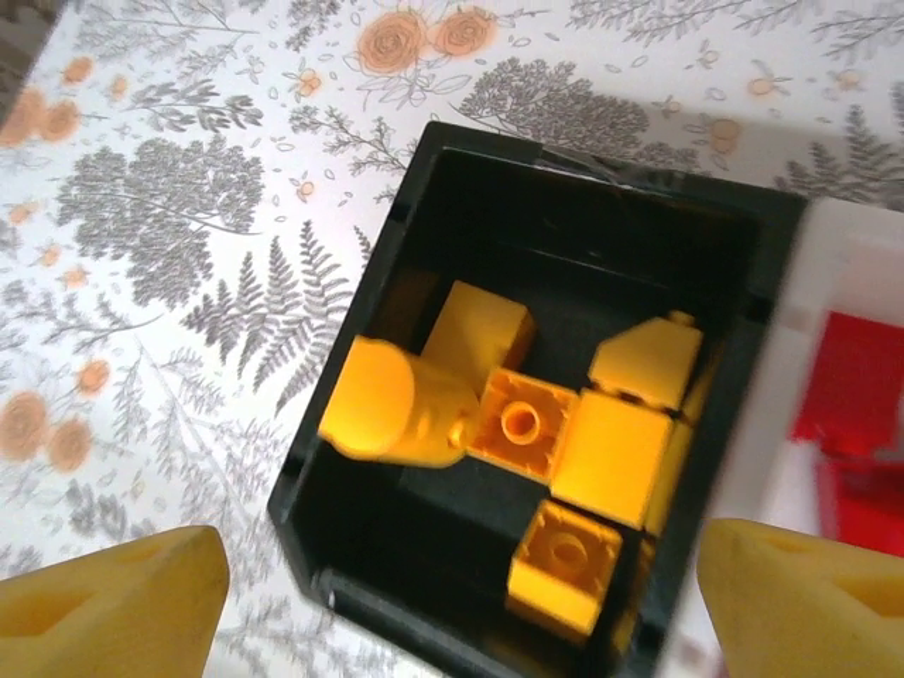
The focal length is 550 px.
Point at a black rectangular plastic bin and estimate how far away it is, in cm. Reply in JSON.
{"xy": [565, 233], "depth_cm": 21.4}
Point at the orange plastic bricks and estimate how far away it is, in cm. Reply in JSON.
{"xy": [523, 420], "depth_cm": 19.7}
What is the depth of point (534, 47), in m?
0.274
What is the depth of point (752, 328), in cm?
14.5
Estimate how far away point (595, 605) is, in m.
0.182
